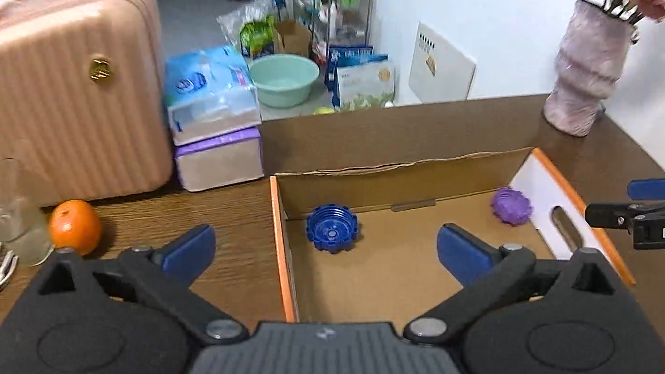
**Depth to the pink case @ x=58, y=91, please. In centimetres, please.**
Roughly 26.0 cm.

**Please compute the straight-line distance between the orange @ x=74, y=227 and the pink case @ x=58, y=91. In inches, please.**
Just about 5.5 in.

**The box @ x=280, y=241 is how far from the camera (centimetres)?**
Estimated at 27.1 cm.

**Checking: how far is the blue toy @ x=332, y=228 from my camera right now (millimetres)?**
The blue toy @ x=332, y=228 sits about 348 mm away.

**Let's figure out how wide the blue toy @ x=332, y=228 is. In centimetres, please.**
Looks like 5.4 cm.

